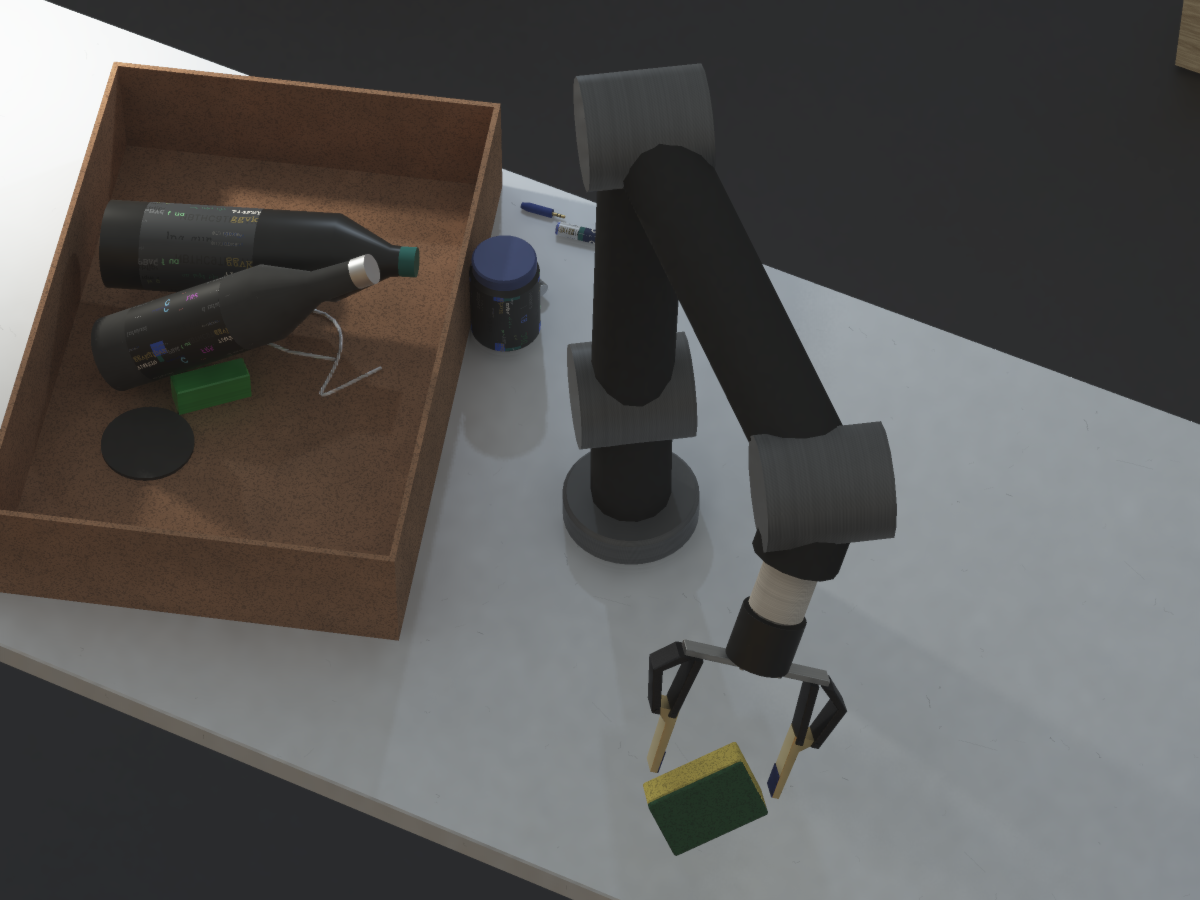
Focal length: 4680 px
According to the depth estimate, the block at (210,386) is 4.60m from the camera.
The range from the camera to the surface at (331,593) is 4.40m.
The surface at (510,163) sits 5.68m from the camera.
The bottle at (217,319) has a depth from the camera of 4.53m.
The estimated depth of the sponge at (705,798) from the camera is 4.05m.
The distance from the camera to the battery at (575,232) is 4.76m.
